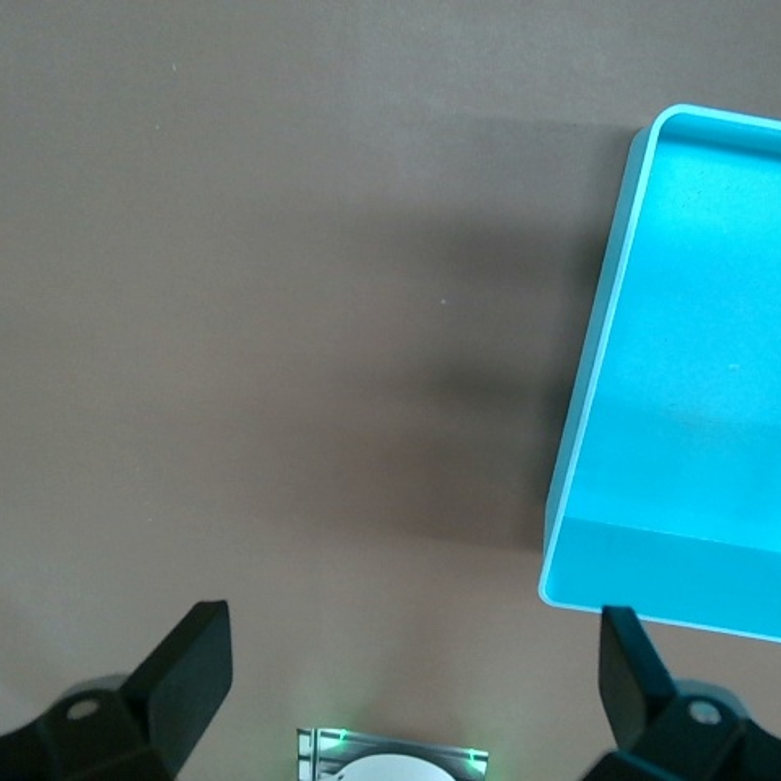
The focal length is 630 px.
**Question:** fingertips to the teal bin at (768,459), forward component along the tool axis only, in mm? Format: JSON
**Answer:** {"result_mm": 319}

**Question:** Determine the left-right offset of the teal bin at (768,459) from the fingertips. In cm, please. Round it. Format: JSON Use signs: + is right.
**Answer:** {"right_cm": 25}

